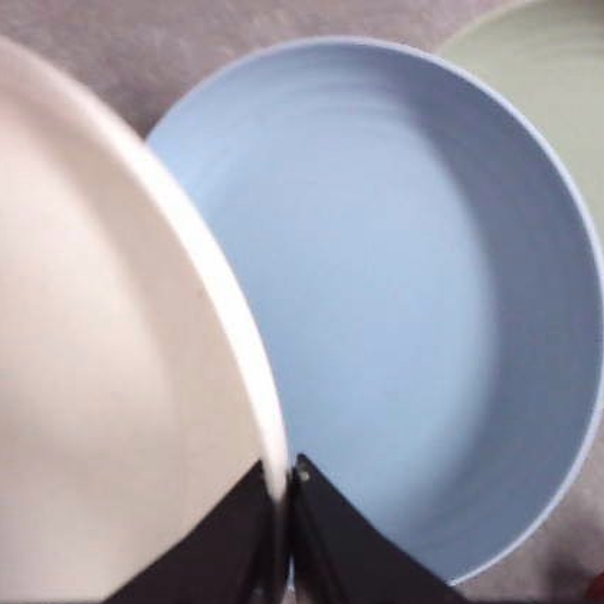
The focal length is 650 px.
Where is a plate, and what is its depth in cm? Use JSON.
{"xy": [401, 229], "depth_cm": 23.7}
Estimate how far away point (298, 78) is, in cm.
23.7
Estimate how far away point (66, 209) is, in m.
0.147
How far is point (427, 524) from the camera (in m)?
0.235
